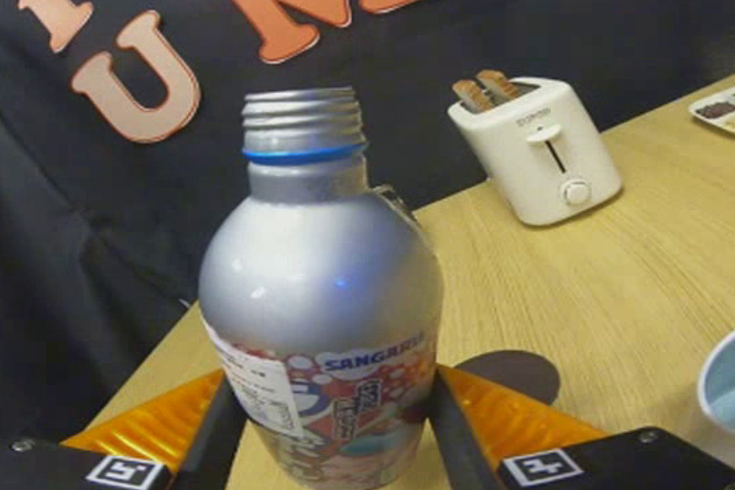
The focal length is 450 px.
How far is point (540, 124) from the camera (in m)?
0.417
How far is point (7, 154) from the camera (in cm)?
114.3
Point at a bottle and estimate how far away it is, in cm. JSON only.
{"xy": [317, 272], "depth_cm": 9.7}
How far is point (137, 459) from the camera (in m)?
0.076
